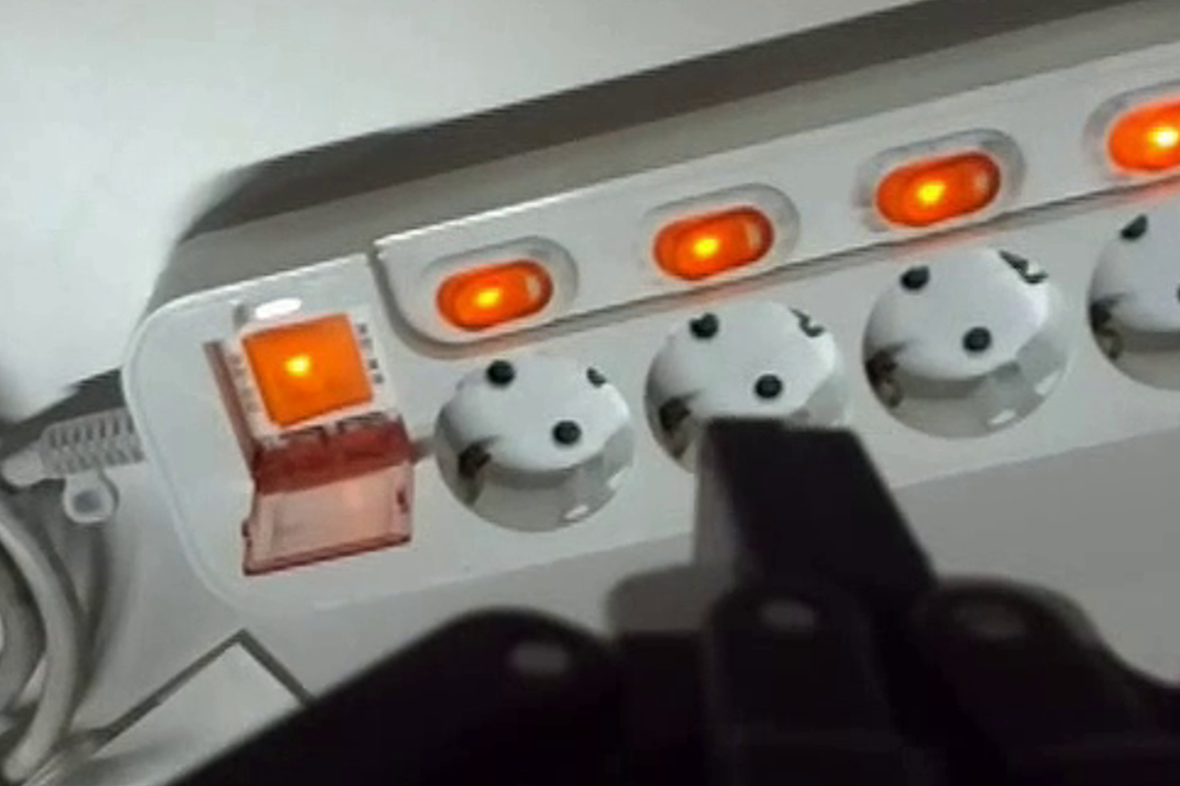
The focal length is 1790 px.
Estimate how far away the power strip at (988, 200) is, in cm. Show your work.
True span ≈ 7.9 cm
Opposite edges: (952, 49), (1049, 453)
Span in the image = √((1049 - 952)² + (453 - 49)²) = 415 px
Depth = focal length × true span / span in the image = 1790 × 7.9 / 415 = 34.1 cm
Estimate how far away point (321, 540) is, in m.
0.345
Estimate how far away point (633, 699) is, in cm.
12.6
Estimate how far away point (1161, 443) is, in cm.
39.0
